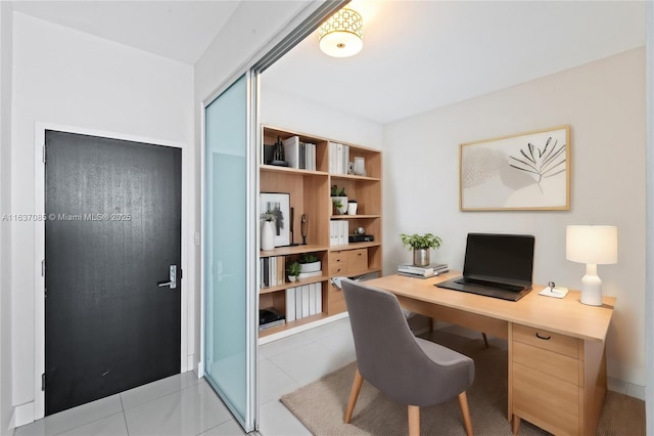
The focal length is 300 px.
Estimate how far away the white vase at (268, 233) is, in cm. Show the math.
Opposite edges: (268, 220), (267, 250)
Real span ≈ 29.8 cm
Span in pixels = √((268 - 267)² + (250 - 220)²) = 30 px
Depth = focal length × real span / span in pixels = 300 × 29.8 / 30 = 298.0 cm
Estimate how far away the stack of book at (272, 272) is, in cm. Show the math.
Opposite edges: (272, 256), (272, 286)
Real span ≈ 29.3 cm
Span in pixels = 286 - 256 = 30 px
Depth = focal length × real span / span in pixels = 300 × 29.3 / 30 = 293.0 cm
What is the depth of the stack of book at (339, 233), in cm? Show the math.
Opposite edges: (338, 220), (338, 245)
Real span ≈ 29.0 cm
Span in pixels = 245 - 220 = 25 px
Depth = focal length × real span / span in pixels = 300 × 29.0 / 25 = 348.0 cm
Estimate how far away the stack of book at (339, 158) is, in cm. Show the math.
Opposite edges: (338, 142), (338, 174)
Real span ≈ 34.8 cm
Span in pixels = 174 - 142 = 32 px
Depth = focal length × real span / span in pixels = 300 × 34.8 / 32 = 326.2 cm
